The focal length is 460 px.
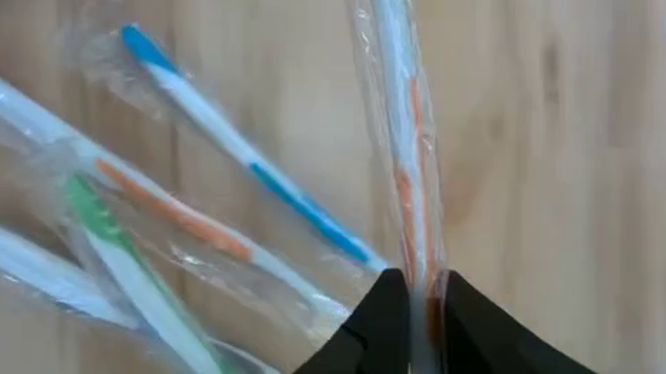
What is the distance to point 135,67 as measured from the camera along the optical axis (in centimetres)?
17.1

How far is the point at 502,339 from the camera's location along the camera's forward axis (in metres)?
0.068

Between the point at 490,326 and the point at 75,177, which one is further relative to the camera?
the point at 75,177

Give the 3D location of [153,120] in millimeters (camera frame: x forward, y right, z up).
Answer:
(173, -63, 23)

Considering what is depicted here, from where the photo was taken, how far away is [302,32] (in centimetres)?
19.0

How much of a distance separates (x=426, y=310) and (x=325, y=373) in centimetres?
3.8

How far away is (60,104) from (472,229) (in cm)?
17.2

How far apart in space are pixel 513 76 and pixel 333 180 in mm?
107

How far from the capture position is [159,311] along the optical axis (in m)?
0.170

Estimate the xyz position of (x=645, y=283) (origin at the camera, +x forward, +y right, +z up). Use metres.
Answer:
(0.256, 0.185, -0.057)

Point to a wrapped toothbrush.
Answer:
[402,179]

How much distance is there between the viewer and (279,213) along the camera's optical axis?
0.187m

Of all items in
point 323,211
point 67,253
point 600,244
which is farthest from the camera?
point 600,244

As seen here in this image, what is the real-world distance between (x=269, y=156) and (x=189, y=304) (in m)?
0.064

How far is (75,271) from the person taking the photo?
163mm

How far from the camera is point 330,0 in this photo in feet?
0.637

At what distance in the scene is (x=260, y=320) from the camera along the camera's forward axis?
0.606ft

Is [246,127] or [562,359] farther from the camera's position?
[246,127]
